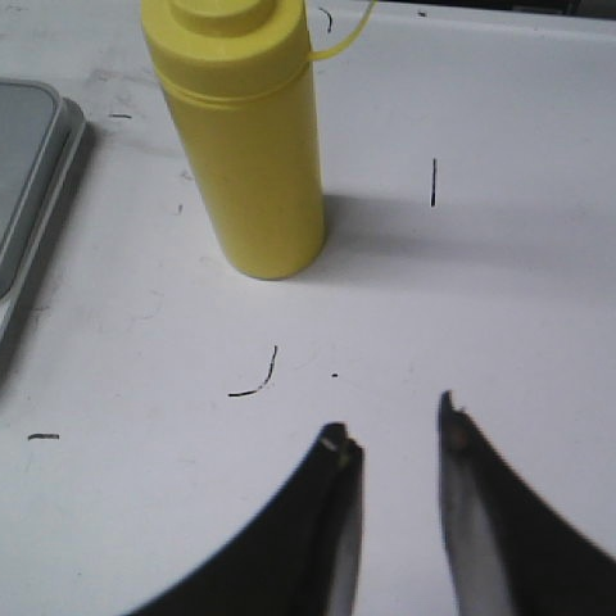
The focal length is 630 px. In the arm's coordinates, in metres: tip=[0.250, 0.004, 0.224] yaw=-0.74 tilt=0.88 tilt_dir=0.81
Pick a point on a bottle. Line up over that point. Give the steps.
Bottle: pixel (231, 58)
Spot straight below the gripper: (389, 585)
Offset right in the picture: about -0.057 m
Offset up in the picture: about 0.154 m
Picture right, in the arm's axes = (cos(yaw), sin(yaw)) = (cos(-0.74), sin(-0.74)) = (0.738, -0.674)
Picture up, in the arm's axes = (-sin(yaw), cos(yaw)) = (0.674, 0.738)
Move = offset right * picture right + offset up * picture up = -0.057 * (0.738, -0.674) + 0.154 * (0.674, 0.738) = (0.062, 0.152) m
Goal = tip + move = (0.250, 0.004) + (0.062, 0.152) = (0.312, 0.156) m
Length of the move = sqrt(0.062^2 + 0.152^2) = 0.164 m
Lined up before the move (within 0.02 m)? 0.164 >= 0.02, so no
